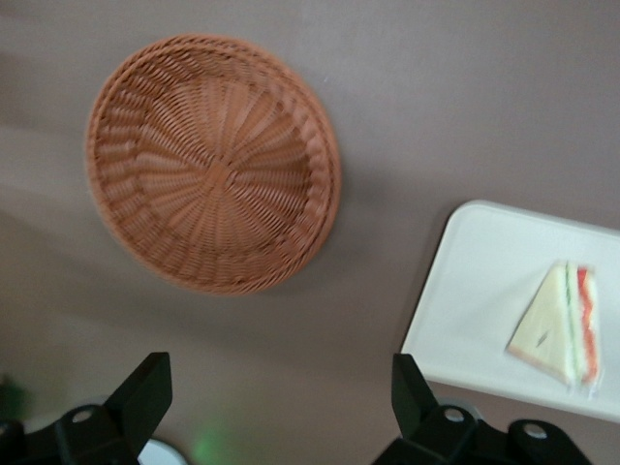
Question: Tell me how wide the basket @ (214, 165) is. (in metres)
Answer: I'd say 0.289 metres.

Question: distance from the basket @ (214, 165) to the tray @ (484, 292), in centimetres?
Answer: My estimate is 38.9 centimetres.

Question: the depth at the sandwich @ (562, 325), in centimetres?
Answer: Around 44.4 centimetres.

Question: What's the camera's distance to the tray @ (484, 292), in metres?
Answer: About 0.503 metres from the camera.

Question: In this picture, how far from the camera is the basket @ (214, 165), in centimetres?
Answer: I'd say 46.0 centimetres.

